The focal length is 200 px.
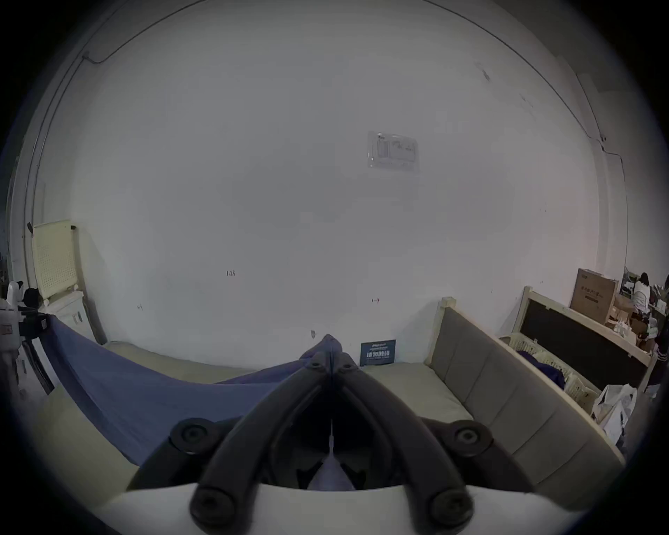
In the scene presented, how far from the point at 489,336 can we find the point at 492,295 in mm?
552

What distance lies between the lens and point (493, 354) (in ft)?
1.53

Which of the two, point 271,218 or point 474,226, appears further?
point 474,226

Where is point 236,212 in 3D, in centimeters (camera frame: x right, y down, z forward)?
(-38.0, -21.4, 69.6)

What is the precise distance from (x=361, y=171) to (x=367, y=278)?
42.8 cm

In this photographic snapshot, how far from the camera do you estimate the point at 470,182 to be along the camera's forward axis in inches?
29.94

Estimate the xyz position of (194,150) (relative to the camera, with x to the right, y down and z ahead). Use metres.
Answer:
(-0.592, -0.496, 0.609)

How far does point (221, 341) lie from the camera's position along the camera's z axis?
795mm

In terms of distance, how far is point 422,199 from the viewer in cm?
75.8

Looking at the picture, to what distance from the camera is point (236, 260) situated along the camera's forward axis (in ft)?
2.41

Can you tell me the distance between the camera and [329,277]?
0.79 m

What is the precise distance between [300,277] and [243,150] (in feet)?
1.85

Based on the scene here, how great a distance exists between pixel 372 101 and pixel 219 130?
0.66 meters

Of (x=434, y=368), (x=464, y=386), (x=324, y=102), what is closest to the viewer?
(x=464, y=386)

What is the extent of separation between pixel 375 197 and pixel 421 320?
60.3cm

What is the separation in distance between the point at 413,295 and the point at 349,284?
0.30 meters

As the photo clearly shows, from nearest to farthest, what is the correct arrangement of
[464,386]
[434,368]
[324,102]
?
[464,386]
[324,102]
[434,368]

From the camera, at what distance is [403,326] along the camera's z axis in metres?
0.87

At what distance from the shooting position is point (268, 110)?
611 mm

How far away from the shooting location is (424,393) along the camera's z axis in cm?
64.9

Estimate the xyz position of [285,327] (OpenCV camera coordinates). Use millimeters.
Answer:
(-210, 257, 813)

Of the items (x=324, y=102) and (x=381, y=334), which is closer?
(x=324, y=102)

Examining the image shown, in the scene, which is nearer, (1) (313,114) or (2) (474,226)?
(1) (313,114)
